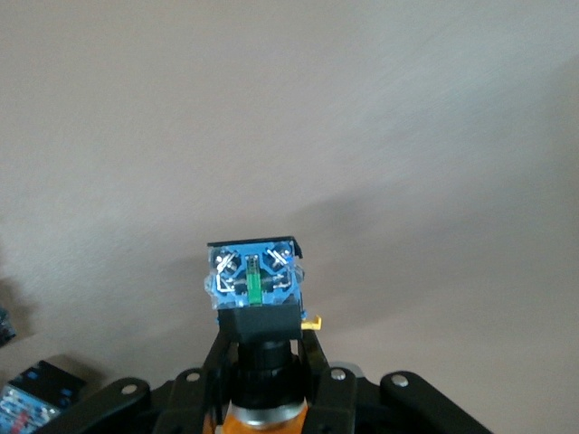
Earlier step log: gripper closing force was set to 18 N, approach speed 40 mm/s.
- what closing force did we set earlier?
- The closing force was set to 18 N.
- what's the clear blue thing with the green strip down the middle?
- Translucent blue plastic part, possibly a small electronic component
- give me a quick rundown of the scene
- Close view over a plain, light grey-beige surface with soft shadows. Black gripper parts with visible screws come in from the bottom, with a translucent blue and black part at the center and some orange below it. More blue and black pieces are partly visible at the left edge.
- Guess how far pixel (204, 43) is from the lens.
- 20.6 cm
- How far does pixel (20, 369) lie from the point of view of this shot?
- 22.0 cm
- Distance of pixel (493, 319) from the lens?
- 22.5 cm
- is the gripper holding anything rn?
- Looks like a translucent blue part with a black base
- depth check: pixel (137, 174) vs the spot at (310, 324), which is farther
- pixel (137, 174)
